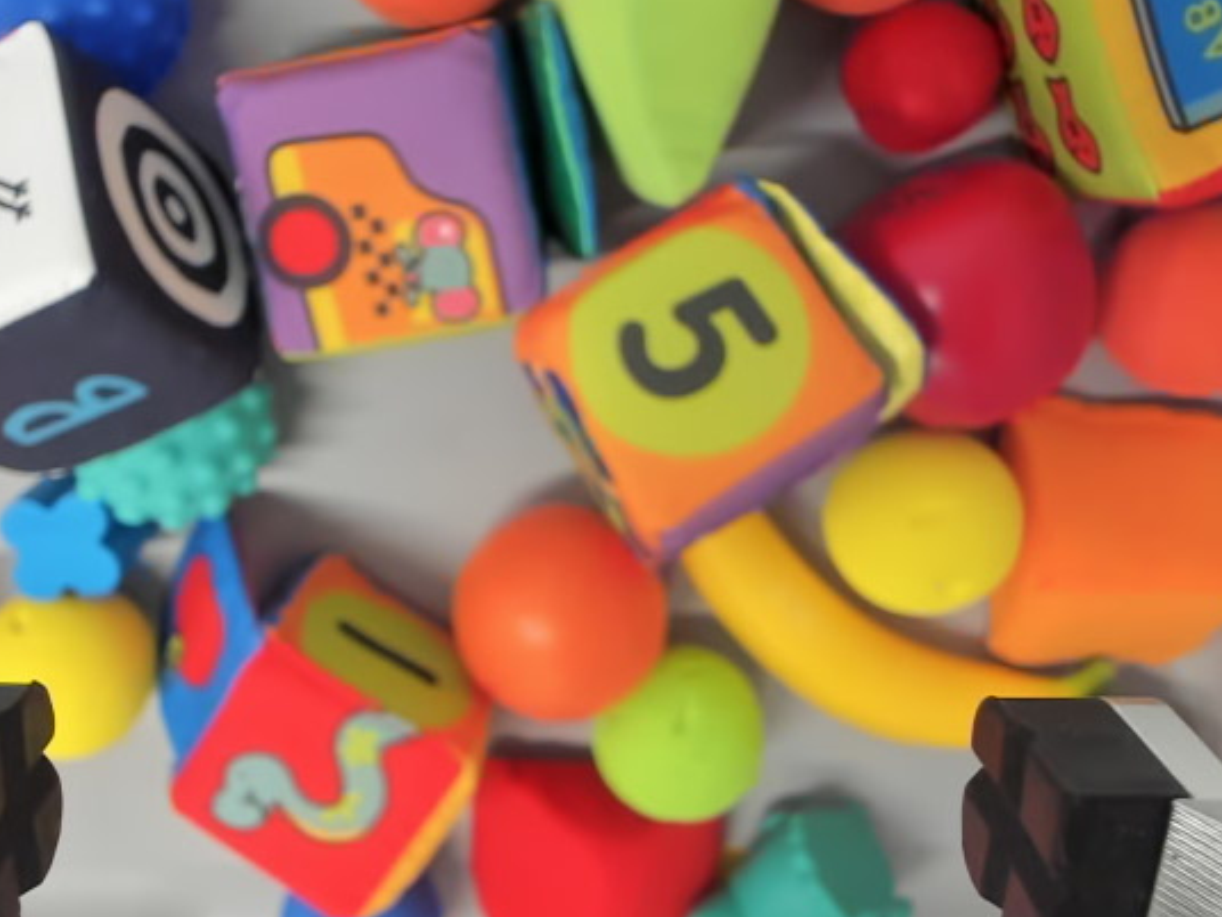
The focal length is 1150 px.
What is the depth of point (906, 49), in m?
0.334
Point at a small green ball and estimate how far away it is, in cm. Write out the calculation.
Position in the image: (689, 733)
Opposite edges: (625, 801), (748, 682)
Apparent span = √((748 − 625)² + (801 − 682)²) = 171 px
True span ≈ 5.9 cm
Distance = focal length × true span / apparent span = 1150 × 5.9 / 171 = 39.7 cm
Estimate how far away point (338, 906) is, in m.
0.381
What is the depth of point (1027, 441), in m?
0.391
